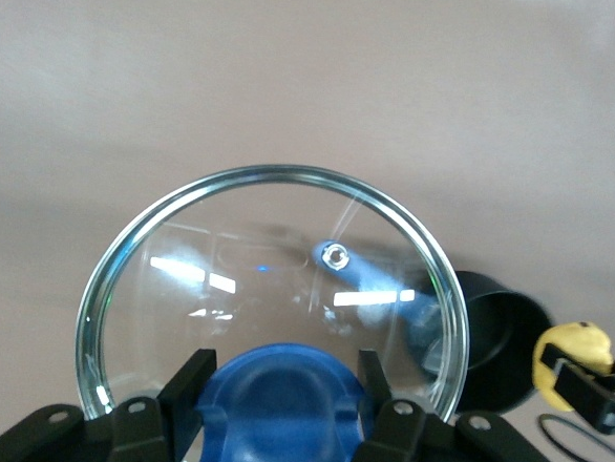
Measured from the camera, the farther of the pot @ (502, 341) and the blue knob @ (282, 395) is the pot.
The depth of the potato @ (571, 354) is 38.1 centimetres.
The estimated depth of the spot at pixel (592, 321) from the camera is 58.2 centimetres.
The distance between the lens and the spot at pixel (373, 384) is 12.9 centimetres.
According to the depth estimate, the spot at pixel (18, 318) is 48.7 centimetres from the camera.
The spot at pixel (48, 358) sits 50.4 centimetres from the camera.
